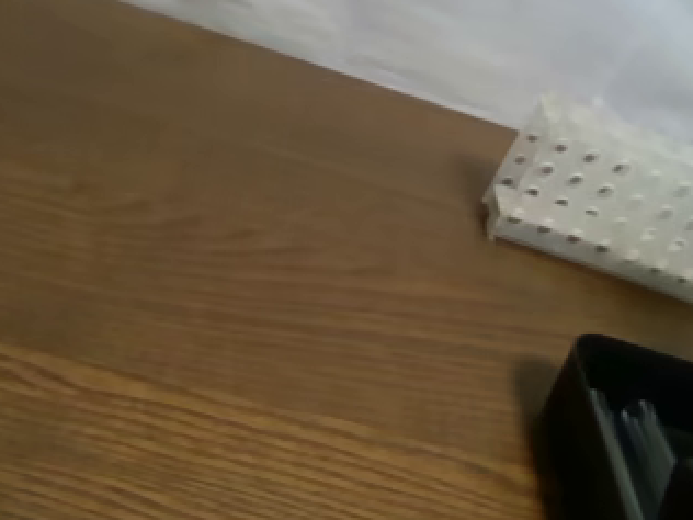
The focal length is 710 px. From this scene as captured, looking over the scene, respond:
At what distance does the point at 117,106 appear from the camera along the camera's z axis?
454 millimetres

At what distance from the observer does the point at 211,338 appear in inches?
13.10

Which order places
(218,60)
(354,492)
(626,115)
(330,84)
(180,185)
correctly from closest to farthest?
(354,492)
(180,185)
(218,60)
(330,84)
(626,115)

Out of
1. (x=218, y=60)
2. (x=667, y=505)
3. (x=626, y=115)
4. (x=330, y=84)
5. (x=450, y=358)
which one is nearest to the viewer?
(x=667, y=505)

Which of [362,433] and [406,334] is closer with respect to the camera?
[362,433]

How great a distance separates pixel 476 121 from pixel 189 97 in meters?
0.268

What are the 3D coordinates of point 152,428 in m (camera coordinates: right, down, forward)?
(-0.079, 0.068, 0.285)

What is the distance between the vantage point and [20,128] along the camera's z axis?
0.400 meters

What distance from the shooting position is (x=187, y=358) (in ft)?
1.047

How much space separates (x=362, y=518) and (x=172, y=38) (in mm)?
410

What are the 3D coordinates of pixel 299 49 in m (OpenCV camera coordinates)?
(-0.041, -0.183, 0.611)

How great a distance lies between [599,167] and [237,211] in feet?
0.765

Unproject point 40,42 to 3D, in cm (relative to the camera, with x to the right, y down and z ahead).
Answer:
(-21.4, -15.2, 48.0)

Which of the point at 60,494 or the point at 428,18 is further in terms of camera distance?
the point at 428,18

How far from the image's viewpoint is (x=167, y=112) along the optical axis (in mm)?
469

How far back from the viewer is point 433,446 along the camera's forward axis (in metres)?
0.333

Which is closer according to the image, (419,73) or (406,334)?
(406,334)

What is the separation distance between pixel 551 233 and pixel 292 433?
265 millimetres

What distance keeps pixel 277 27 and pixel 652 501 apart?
0.449 meters

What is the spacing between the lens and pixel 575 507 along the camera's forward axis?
32.2 cm

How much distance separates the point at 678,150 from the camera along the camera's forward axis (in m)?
0.485

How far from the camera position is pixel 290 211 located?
434mm

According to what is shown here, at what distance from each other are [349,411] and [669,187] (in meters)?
0.277
